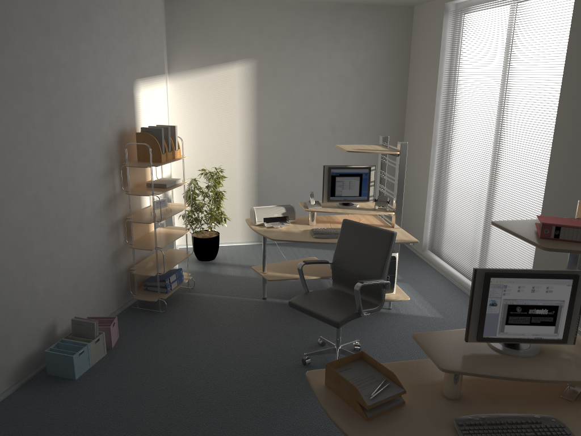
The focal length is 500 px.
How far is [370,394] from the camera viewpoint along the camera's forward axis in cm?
221

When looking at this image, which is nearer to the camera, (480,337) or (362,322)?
(480,337)

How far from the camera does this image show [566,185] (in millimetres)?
3796

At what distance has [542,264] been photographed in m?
4.10

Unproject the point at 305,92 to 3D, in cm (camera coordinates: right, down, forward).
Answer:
(19, -155, 625)

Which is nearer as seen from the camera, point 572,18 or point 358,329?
point 572,18

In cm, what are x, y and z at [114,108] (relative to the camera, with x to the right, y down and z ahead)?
(-153, -95, 436)

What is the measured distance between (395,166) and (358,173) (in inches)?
14.4

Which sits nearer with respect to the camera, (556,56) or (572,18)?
(572,18)

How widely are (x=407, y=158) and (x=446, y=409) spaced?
470 centimetres

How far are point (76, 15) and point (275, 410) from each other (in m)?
3.24

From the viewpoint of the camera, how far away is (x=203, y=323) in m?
4.50

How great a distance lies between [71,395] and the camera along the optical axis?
3.47m

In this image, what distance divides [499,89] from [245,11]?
9.71 feet

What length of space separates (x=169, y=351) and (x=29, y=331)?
3.40 ft

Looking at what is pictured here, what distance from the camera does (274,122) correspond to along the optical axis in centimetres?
627

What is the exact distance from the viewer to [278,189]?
6.51 metres

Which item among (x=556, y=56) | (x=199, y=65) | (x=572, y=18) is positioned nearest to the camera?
(x=572, y=18)

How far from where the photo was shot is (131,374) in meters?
3.73

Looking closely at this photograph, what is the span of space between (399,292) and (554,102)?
84.3 inches

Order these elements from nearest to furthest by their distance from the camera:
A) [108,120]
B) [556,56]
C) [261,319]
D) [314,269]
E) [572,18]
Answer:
[572,18] < [556,56] < [108,120] < [261,319] < [314,269]

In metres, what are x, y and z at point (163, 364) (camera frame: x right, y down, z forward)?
(-0.98, 1.12, 3.86)

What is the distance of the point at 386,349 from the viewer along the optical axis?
4.12 meters
